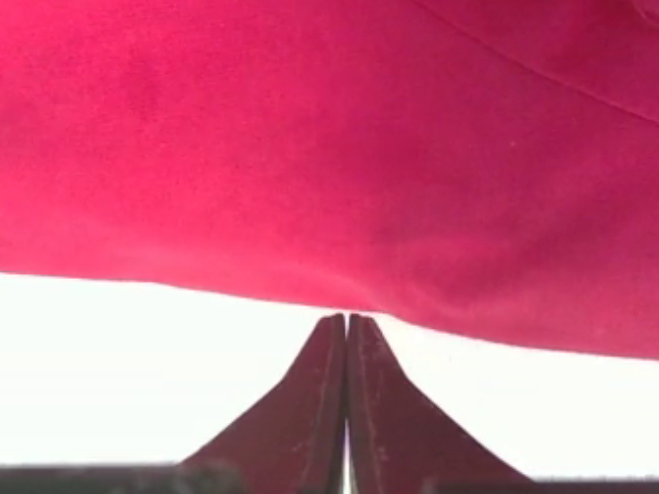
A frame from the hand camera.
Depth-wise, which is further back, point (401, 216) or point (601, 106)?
point (401, 216)
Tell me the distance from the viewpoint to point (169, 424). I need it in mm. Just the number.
252
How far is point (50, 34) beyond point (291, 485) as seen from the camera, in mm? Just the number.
101
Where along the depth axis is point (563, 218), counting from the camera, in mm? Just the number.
151
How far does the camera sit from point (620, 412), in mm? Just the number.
179
